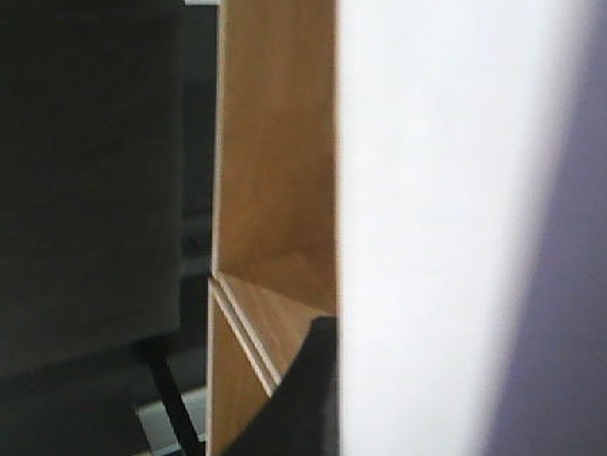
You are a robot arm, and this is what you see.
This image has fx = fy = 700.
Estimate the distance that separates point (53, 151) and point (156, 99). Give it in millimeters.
~137 mm
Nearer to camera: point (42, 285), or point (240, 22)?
Point (240, 22) is closest.
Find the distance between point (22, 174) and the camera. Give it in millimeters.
Maybe 876 mm.
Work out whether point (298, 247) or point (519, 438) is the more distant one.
Probably point (298, 247).
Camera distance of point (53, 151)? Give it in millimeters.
876 mm.
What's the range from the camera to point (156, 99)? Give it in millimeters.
891 mm from the camera.
